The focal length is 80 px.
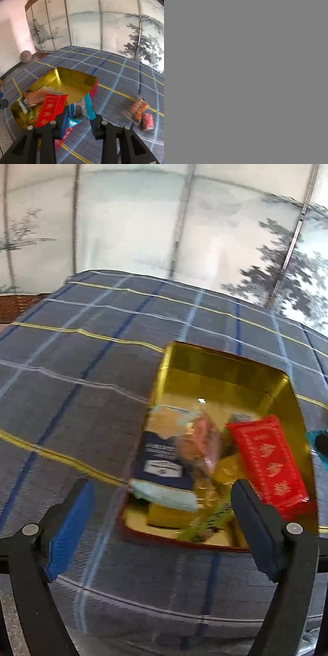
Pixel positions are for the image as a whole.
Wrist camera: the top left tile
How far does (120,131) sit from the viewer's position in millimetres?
63

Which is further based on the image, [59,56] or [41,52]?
[41,52]

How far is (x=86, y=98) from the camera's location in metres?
0.11

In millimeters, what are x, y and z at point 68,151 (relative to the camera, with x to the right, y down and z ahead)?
(-27, 153, 117)

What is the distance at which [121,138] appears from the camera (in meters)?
0.06

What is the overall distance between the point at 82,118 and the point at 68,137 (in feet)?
0.35

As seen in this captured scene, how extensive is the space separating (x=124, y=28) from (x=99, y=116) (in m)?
0.97

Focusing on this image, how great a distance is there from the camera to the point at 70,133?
0.498 feet

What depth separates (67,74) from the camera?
0.941ft

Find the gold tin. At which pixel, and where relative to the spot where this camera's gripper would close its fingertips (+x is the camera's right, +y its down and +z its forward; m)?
[79,78], offset (-0.002, -0.056, 0.141)

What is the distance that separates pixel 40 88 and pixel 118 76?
1.008 ft

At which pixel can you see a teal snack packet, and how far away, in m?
[79,111], 0.094 m

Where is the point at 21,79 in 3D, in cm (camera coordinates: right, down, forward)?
(-34.0, -2.0, 33.8)

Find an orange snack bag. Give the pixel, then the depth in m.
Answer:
(139,110), 0.160 m

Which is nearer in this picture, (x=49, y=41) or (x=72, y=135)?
(x=72, y=135)

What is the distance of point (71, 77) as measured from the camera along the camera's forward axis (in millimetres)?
284

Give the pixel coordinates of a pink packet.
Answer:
[147, 121]

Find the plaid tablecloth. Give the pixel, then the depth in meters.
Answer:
(124, 88), 0.251 meters

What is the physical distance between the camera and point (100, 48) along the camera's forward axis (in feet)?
3.34

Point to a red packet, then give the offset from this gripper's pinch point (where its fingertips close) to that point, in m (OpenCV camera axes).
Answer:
(51,109), offset (-0.059, 0.013, 0.020)

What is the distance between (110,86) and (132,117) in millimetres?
133

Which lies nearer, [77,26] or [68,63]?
[68,63]

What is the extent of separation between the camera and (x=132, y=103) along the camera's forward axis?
0.659ft
